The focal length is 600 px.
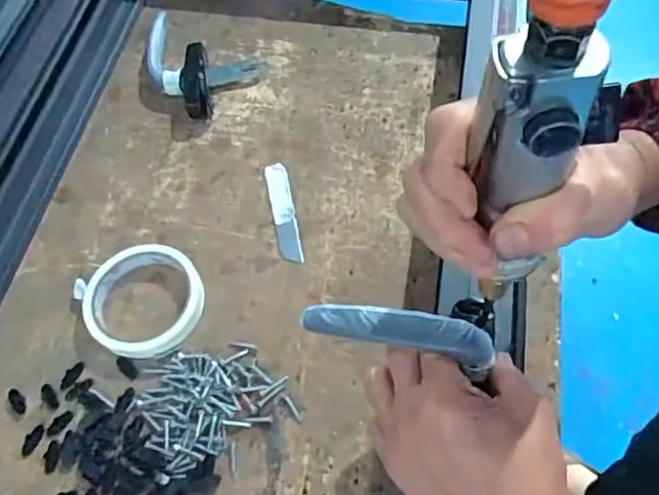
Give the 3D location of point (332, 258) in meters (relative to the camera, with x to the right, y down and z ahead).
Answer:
(0.003, 0.010, 0.512)

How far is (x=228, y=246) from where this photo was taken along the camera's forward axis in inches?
20.66

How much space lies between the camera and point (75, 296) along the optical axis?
1.645 feet

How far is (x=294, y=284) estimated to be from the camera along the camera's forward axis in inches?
19.83

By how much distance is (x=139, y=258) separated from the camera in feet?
1.662

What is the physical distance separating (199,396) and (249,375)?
40 millimetres

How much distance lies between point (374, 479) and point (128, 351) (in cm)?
20.9

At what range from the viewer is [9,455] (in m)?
0.448

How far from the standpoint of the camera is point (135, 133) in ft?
1.939

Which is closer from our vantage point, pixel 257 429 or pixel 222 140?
pixel 257 429

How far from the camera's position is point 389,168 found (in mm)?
552

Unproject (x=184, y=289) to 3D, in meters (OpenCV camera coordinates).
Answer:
(-0.120, 0.035, 0.500)

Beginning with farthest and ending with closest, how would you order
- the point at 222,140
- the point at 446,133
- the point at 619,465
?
the point at 619,465 > the point at 222,140 > the point at 446,133

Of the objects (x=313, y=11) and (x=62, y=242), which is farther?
(x=313, y=11)

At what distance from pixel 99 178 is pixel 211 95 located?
13.7 cm

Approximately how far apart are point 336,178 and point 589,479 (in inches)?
34.96

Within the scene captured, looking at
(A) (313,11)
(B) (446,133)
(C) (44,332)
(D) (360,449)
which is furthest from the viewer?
(A) (313,11)

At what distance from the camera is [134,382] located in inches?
18.47

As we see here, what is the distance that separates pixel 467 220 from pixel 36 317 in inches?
15.37

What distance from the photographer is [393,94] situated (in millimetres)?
601

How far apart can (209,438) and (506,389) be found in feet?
0.724

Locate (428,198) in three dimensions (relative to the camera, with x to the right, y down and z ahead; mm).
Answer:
(45, -22, 272)
